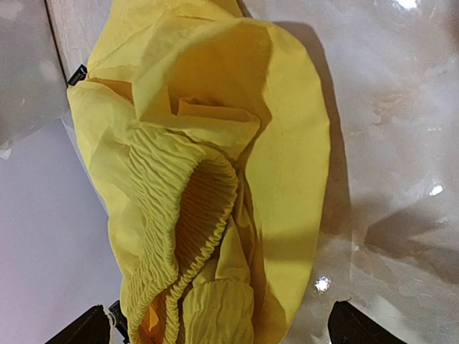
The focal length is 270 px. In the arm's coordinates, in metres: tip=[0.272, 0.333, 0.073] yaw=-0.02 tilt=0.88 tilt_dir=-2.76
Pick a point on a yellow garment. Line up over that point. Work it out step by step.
Yellow garment: pixel (201, 117)
Where the gripper would land: (286, 262)
Offset right in the picture ≈ -0.052 m
Offset up in the picture ≈ 0.050 m
Picture right, in the arm's axes = (cos(yaw), sin(yaw)) = (cos(-0.02), sin(-0.02)) = (1.000, -0.020)
Picture up, in the arm's axes = (-sin(yaw), cos(yaw)) = (0.020, 1.000)
Move = offset right × picture right + offset up × picture up = -0.052 × (1.000, -0.020) + 0.050 × (0.020, 1.000) = (-0.051, 0.051) m
New position = tip + move = (0.272, 0.333) + (-0.051, 0.051) = (0.221, 0.384) m
Distance to move = √((-0.051)² + 0.051²) = 0.072 m
Already lined up (within 0.02 m)? 0.072 ≥ 0.02, so no
